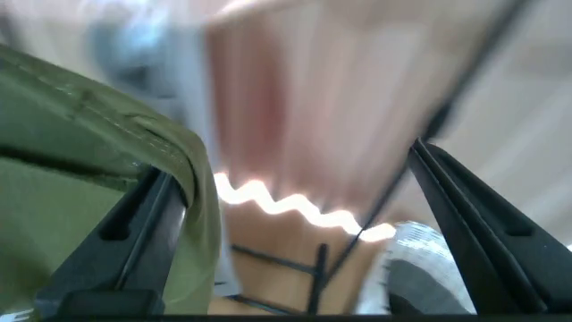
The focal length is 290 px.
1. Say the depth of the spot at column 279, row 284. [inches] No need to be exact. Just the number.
39
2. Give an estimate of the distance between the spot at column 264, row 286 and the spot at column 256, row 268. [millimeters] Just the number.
64
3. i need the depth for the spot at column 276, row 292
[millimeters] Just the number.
966
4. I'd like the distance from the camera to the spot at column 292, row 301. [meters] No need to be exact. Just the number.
0.96
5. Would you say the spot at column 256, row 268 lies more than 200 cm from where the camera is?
No.
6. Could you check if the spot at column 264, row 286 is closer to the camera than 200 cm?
Yes.
